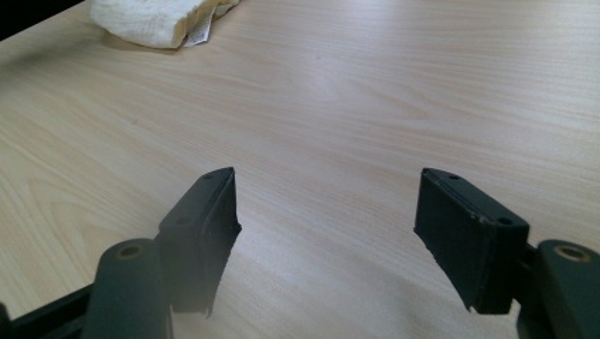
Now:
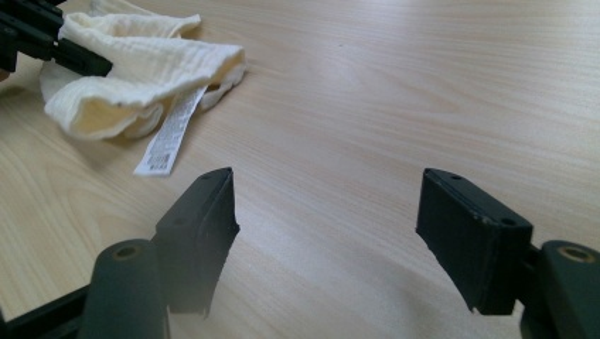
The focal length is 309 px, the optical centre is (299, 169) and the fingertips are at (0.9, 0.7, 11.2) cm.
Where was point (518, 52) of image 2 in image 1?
[485, 63]
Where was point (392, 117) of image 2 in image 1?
[366, 125]
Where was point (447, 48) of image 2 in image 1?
[418, 59]
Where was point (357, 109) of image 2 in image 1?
[333, 118]
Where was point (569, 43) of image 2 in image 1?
[533, 54]
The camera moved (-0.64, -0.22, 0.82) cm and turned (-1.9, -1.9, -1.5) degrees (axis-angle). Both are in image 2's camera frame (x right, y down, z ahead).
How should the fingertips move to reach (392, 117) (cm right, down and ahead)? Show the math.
Match in image 1: (366, 125)
Lens distortion: small
With the camera's turn undone = (366, 125) rotated by (1.9, 1.9, 1.5) degrees = (378, 116)
Shift in x = 378 - 392 = -14 px
Pixels from centre = 378 - 299 = 79 px
Depth = (focal length * move right - pixels from centre * move ahead) / shift = (309 * (-0.64) - 79 * 0.82) / (-14) = (-197.76 - 64.78) / (-14) = -262.54 / (-14) = 18.8 cm
Right of the camera = (x - centre x) * depth / focal length = (392 - 299) * 18.8 / 309 = 5.7 cm
Down from the camera = (y - centre y) * depth / focal length = (117 - 169) * 18.8 / 309 = -3.2 cm
Offset = (right, down, depth) - fingertips = (5.7, -3.2, 18.8) - (0.9, 0.7, 11.2) = (4.8, -3.9, 7.6) cm
If I closed now, would that point be between the fingertips? no
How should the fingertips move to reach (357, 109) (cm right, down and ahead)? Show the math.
Match in image 1: (333, 118)
Lens distortion: small
With the camera's turn undone = (333, 118) rotated by (1.9, 1.9, 1.5) degrees = (345, 108)
Shift in x = 345 - 357 = -12 px
Pixels from centre = 345 - 299 = 46 px
Depth = (focal length * move right - pixels from centre * move ahead) / shift = (309 * (-0.64) - 46 * 0.82) / (-12) = (-197.76 - 37.72) / (-12) = -235.48 / (-12) = 19.6 cm
Right of the camera = (x - centre x) * depth / focal length = (357 - 299) * 19.6 / 309 = 3.7 cm
Down from the camera = (y - centre y) * depth / focal length = (109 - 169) * 19.6 / 309 = -3.8 cm
Offset = (right, down, depth) - fingertips = (3.7, -3.8, 19.6) - (0.9, 0.7, 11.2) = (2.8, -4.5, 8.4) cm
If I closed now, would that point be between the fingertips? no
